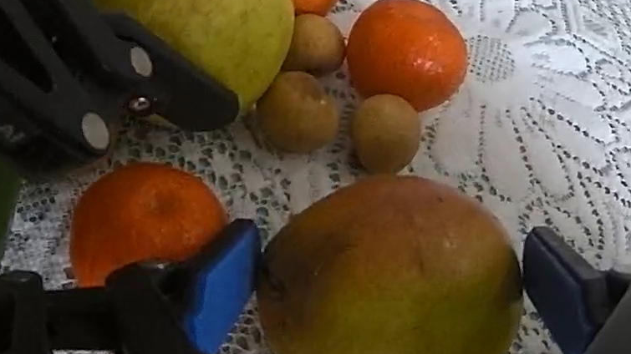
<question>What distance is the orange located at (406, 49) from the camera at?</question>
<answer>about 225 millimeters</answer>
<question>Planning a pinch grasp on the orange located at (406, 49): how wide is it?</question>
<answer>about 45 millimeters</answer>
